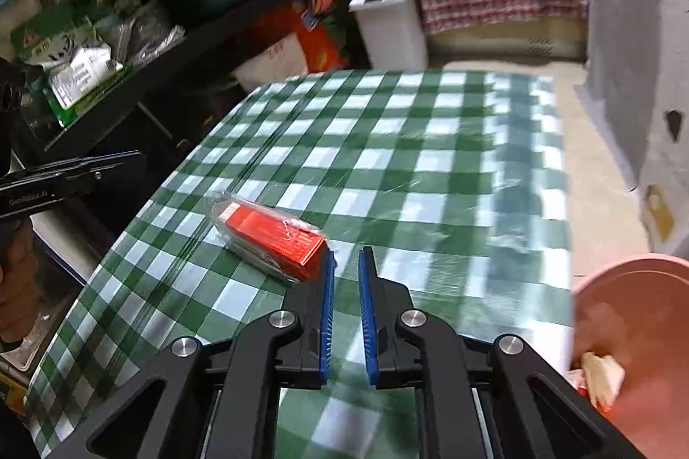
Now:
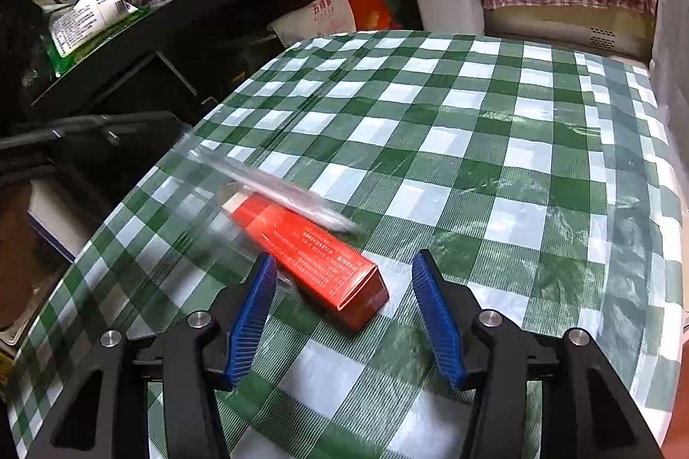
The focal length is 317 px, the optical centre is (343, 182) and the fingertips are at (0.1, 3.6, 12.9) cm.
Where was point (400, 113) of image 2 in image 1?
[340, 142]
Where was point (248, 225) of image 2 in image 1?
[238, 227]
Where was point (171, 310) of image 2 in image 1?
[185, 302]
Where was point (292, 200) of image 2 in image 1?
[267, 209]
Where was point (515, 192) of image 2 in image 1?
[422, 188]
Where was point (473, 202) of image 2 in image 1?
[392, 198]
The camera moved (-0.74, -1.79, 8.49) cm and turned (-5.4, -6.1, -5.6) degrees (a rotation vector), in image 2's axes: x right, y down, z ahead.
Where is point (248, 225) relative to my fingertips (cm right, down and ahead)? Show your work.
Match in image 1: (238, 227)
Lens distortion: small
With the camera's turn undone = (238, 227) rotated by (5.4, 6.1, 5.6) degrees = (273, 188)
Parallax in y = 188 - 225 = -37 px
Pixels from centre = 188 - 182 = 6 px
Depth = (focal length * move down - pixels from centre * move ahead) / parallax = (317 * (-1.79) - 6 * 8.49) / (-37) = (-567.43 - 50.94) / (-37) = -618.37 / (-37) = 16.7 cm
Right of the camera ~ -5.2 cm
Down from the camera ~ 2.4 cm
Offset = (right, down, depth) - fingertips = (-5.2, 2.4, 16.7) - (0.1, 3.6, 12.9) = (-5.3, -1.2, 3.8) cm
If I closed now, would that point be between the fingertips? no
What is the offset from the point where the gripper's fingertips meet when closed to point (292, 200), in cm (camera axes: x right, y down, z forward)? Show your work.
Match in image 1: (267, 209)
Lens distortion: small
With the camera's turn undone = (267, 209) rotated by (5.4, 6.1, 5.6) degrees = (301, 173)
Parallax in y = 173 - 200 = -27 px
Pixels from centre = 173 - 182 = -9 px
Depth = (focal length * move down - pixels from centre * move ahead) / parallax = (317 * (-1.79) - (-9) * 8.49) / (-27) = (-567.43 - (-76.41)) / (-27) = -491.02 / (-27) = 18.2 cm
Right of the camera = (x - centre x) * depth / focal length = (292 - 343) * 18.2 / 317 = -2.9 cm
Down from the camera = (y - centre y) * depth / focal length = (200 - 182) * 18.2 / 317 = 1.0 cm
Offset = (right, down, depth) - fingertips = (-2.9, 1.0, 18.2) - (0.1, 3.6, 12.9) = (-3.0, -2.6, 5.3) cm
If I closed now, would that point be between the fingertips? no
